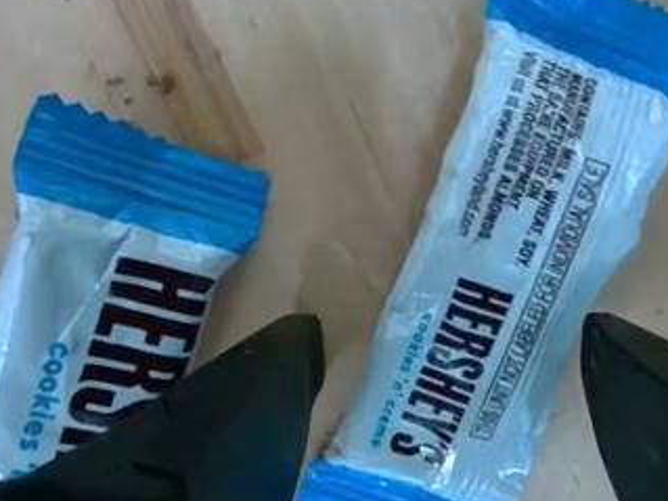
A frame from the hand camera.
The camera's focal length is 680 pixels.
the spot at pixel x=15, y=332 depth (from camera) - 8.9 centimeters.
range to the light blue-and-white candy bar near x=516, y=342 - 9.6 centimeters.
camera range to the spot at pixel x=614, y=302 - 11.0 centimeters.
distance camera to the spot at pixel x=336, y=294 - 10.4 centimeters.
direct distance the light blue-and-white candy bar near x=516, y=342–the spot at pixel x=614, y=302 - 2.5 centimeters.
